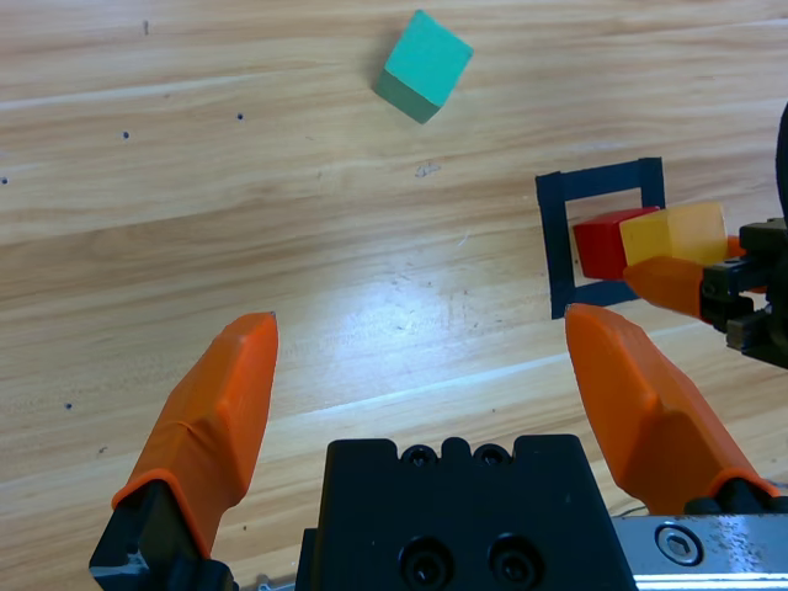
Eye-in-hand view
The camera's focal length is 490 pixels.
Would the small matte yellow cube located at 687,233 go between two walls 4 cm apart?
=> Yes.
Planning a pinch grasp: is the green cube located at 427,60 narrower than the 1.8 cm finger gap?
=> No.
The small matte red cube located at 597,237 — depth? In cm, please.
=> About 32.6 cm.
